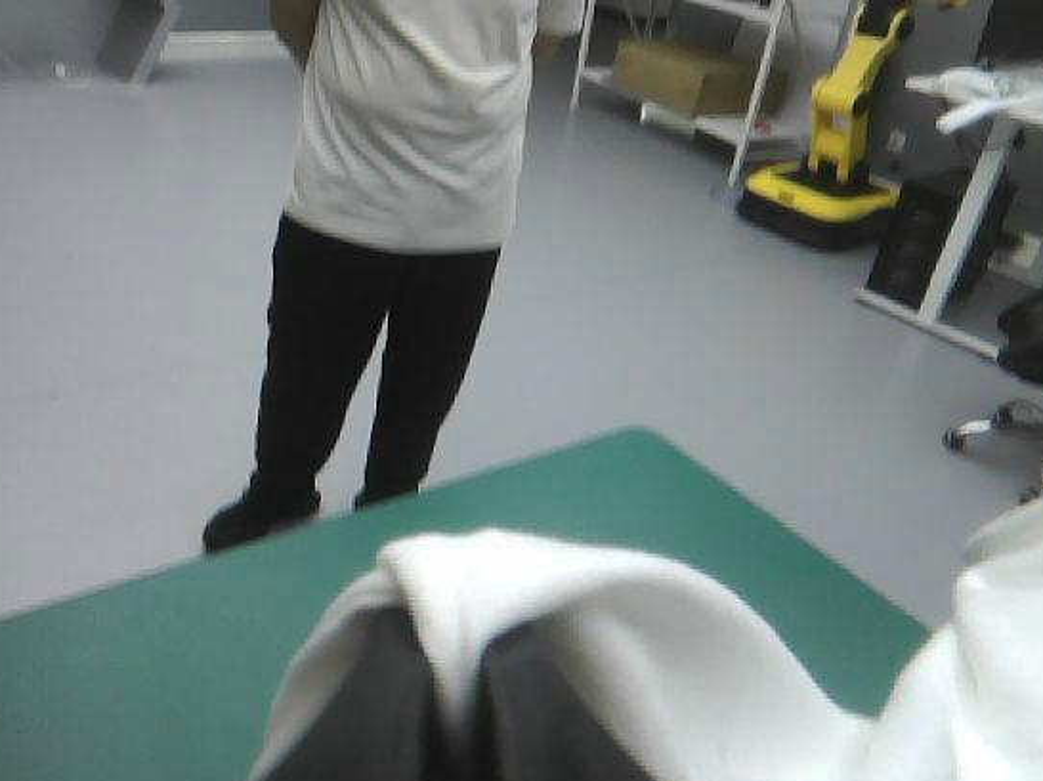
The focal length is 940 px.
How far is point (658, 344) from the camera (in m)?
2.973
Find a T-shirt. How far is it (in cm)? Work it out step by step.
Position in the image: (415, 84)
Opposite edges: (305, 101), (525, 130)
Size in pixels = √((525 − 305)² + (130 − 101)²) = 222 px
True size ≈ 33.2 cm
Distance = focal length × true size / size in pixels = 940 × 33.2 / 222 = 140.6 cm
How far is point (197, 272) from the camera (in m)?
3.080
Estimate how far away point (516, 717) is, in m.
0.086
